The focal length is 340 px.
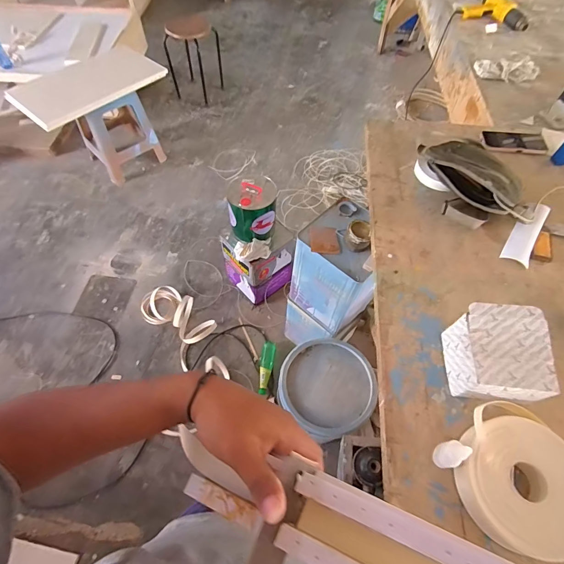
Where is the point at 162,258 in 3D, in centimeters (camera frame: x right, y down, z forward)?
(-62.3, -12.3, 175.7)

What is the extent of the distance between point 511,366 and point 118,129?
2523 millimetres

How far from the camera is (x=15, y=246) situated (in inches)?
70.86

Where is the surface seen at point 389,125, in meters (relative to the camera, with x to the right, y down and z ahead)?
(0.321, -0.465, 1.005)

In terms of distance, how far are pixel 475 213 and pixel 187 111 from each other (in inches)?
93.78

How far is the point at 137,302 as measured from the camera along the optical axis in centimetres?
162.2

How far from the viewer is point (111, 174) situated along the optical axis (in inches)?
82.89

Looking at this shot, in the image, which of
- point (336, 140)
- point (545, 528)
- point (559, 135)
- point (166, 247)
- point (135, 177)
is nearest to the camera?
point (545, 528)

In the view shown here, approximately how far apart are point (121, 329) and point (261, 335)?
64.4 centimetres

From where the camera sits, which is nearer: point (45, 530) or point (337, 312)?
point (337, 312)

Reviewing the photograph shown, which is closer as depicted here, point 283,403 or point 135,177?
point 283,403

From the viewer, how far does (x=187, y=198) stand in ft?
6.681

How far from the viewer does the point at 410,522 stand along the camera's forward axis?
24.2cm

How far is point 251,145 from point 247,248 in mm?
1284

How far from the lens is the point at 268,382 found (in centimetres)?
141.9

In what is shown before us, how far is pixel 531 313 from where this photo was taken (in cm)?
56.0

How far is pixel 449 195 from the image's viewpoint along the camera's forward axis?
825mm

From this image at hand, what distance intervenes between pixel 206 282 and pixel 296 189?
800mm

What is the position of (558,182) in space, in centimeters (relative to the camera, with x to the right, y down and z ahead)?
(75.0, -26.9, 91.7)

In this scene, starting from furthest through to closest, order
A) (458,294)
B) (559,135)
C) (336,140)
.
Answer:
(336,140)
(559,135)
(458,294)

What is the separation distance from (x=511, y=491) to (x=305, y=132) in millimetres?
2341

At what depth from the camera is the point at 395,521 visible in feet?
0.797

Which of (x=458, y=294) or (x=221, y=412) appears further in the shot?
(x=458, y=294)
